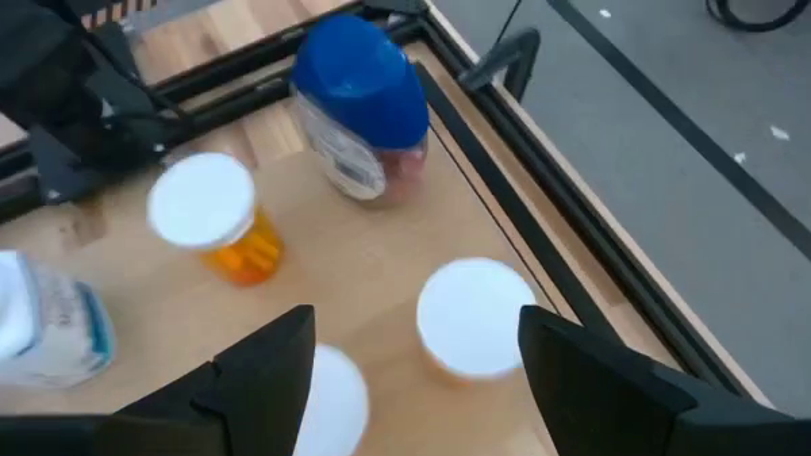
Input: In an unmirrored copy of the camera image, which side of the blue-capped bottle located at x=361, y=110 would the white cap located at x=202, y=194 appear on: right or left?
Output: left
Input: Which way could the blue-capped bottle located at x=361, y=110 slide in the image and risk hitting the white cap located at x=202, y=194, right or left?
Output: left
